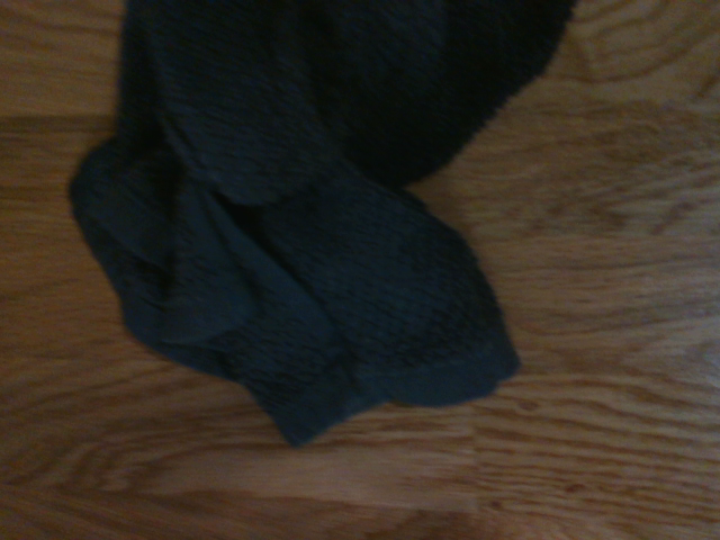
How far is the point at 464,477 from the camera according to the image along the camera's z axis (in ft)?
0.939

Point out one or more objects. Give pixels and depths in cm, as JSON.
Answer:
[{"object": "crumpled dark rag", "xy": [305, 225], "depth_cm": 27.2}, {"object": "wooden bench", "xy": [609, 338], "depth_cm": 26.8}]

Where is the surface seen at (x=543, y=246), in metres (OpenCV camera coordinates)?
(0.072, -0.007, 0.270)

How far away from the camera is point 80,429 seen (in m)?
0.319

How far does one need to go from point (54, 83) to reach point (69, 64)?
0.41 inches

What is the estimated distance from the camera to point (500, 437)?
0.282 metres

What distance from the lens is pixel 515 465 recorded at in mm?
281

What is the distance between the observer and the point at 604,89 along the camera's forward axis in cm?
26.4

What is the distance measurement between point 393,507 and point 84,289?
167mm

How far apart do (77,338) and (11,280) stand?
0.129 feet

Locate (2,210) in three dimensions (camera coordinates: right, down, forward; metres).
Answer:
(-0.161, -0.024, 0.309)

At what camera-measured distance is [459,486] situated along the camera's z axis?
287 millimetres

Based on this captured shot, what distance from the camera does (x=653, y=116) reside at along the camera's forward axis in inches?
10.30

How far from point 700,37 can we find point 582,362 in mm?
131

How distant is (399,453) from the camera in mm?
292
